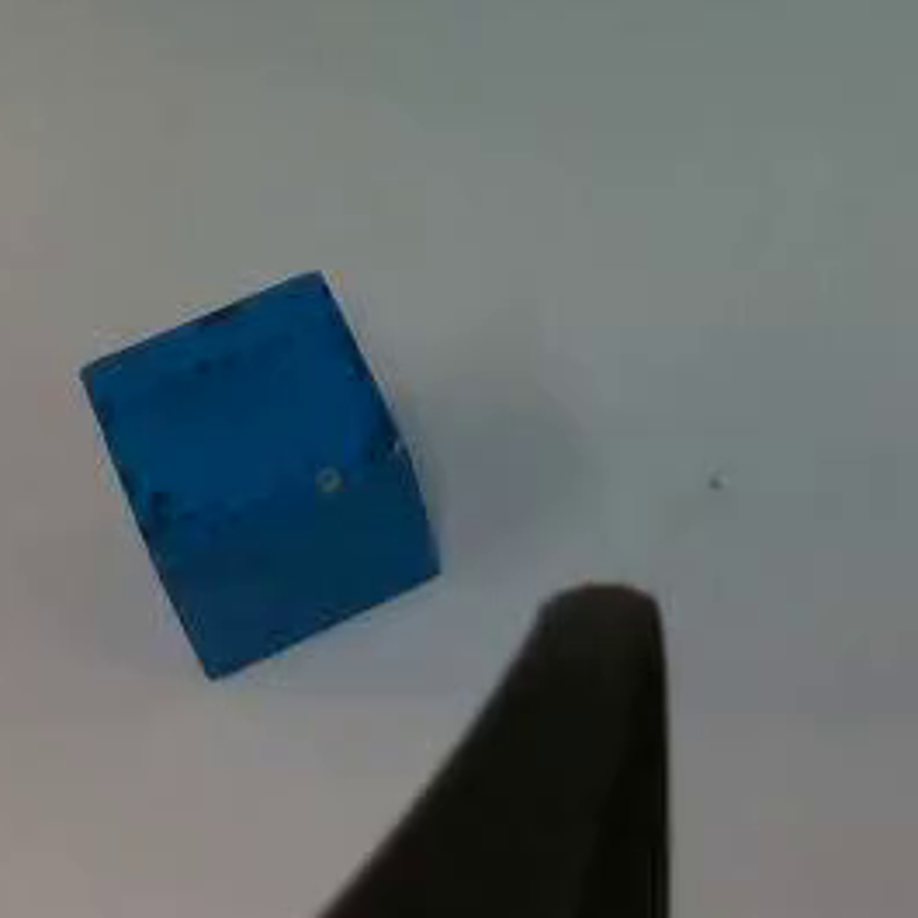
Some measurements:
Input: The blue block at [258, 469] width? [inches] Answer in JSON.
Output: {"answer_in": 2.0}
